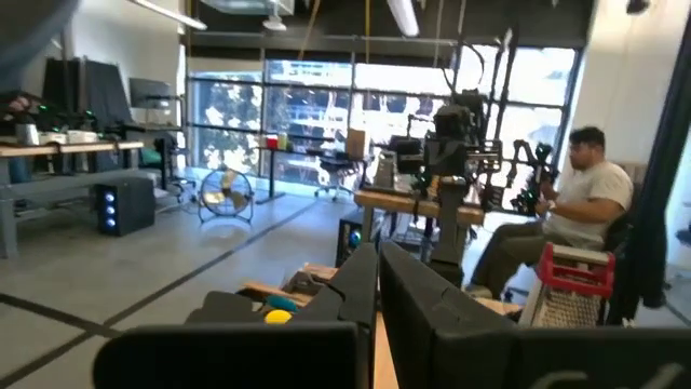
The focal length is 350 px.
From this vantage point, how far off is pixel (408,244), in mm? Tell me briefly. From the lens, pixel (408,244) is about 3118 mm away.
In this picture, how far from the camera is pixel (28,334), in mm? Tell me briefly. From the lens, pixel (28,334) is about 1864 mm away.
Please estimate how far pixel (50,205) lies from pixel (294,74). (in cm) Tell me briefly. A string stretched from pixel (50,205) to pixel (294,74) would measure 330.1 cm.
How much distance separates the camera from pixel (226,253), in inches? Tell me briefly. Pixel (226,253) sits 124.0 in from the camera.
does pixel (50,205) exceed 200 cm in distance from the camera yes
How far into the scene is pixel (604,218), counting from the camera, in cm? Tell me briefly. Seen from the camera, pixel (604,218) lies at a depth of 185.6 cm.
